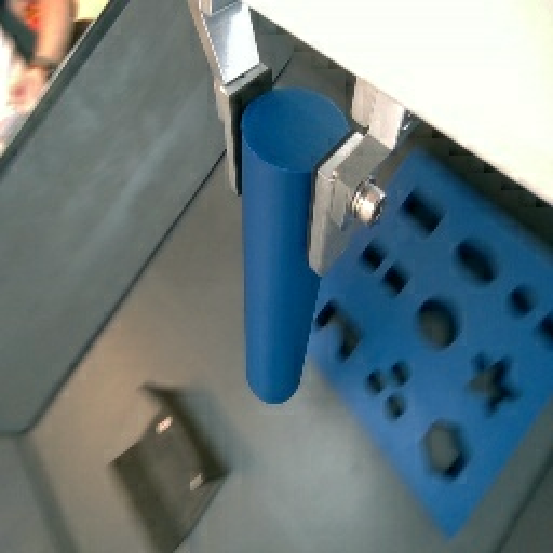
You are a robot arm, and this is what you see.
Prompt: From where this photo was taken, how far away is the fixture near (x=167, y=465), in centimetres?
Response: 45.3

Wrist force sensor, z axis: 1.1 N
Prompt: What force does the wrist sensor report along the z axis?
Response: The wrist sensor reports a force of 1.1 N along the z axis.

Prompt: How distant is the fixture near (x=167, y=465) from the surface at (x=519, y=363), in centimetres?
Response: 42.5

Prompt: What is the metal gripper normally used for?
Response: Grasping and holding objects

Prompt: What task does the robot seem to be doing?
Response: Inserting a peg into a matching hole

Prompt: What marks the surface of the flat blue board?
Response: The board has cutouts of various shapes, including round, hexagonal and cross-like holes.

